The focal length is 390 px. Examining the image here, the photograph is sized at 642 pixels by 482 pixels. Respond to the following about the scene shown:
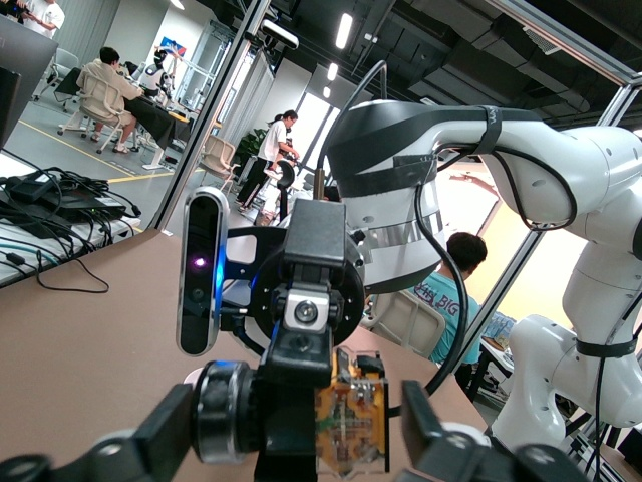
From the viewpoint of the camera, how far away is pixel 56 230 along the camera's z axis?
0.927 m

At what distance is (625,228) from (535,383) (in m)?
0.392

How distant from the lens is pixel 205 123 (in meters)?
1.262

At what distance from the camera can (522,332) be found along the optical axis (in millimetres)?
797

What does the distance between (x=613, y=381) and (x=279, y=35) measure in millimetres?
1181

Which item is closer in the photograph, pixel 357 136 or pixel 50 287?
pixel 357 136

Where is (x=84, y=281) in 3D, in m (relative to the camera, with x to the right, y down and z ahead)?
(-0.525, 0.079, 0.846)

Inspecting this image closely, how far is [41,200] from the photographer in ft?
3.166

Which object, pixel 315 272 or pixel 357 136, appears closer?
pixel 315 272

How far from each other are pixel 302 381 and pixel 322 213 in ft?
0.389

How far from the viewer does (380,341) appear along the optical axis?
1460 mm

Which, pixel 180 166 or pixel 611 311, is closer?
pixel 611 311

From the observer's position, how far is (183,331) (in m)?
0.256

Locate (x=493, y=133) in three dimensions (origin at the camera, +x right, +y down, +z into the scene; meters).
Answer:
(0.179, -0.119, 0.410)

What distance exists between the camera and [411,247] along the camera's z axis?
0.390 metres

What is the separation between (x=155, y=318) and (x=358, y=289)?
726mm

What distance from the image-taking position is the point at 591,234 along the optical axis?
53.3 cm

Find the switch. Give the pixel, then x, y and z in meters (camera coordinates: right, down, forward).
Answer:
[353,422], at (0.012, 0.070, 0.154)
